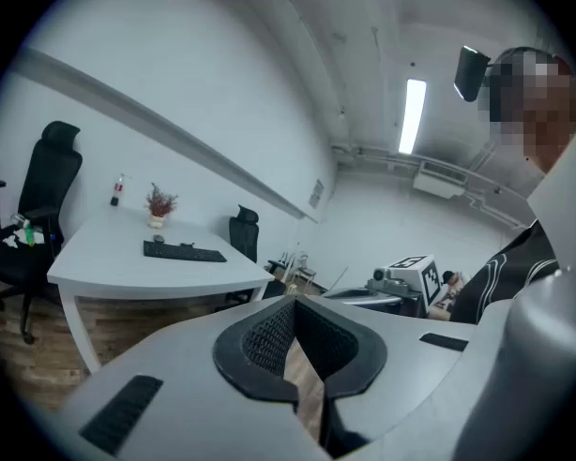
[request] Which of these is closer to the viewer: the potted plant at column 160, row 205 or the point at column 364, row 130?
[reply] The potted plant at column 160, row 205
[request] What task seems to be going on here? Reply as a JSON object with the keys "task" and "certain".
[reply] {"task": "a gripper is being used near a desk, but it holds nothing clear and the exact task can't be told", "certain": false}
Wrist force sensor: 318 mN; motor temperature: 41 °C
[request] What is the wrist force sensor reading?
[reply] 318 mN
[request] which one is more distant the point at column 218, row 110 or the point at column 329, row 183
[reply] The point at column 329, row 183
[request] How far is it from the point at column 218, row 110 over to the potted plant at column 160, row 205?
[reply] About 0.92 metres
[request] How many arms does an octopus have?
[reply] An octopus has eight arms.
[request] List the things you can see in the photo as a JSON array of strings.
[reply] ["white desk", "black keyboard", "potted plant with reddish leaves", "bottle", "black office chairs", "ceiling light", "air conditioning unit", "white cube with black square markers", "black gripper jaws", "person with a blurred face"]
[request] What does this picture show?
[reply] It is a wide-angle view from a gripper in a white room, with a white desk holding a keyboard and a potted plant, black office chairs, and a person with a blurred face on the right.
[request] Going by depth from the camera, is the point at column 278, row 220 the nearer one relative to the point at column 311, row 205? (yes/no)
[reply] Yes
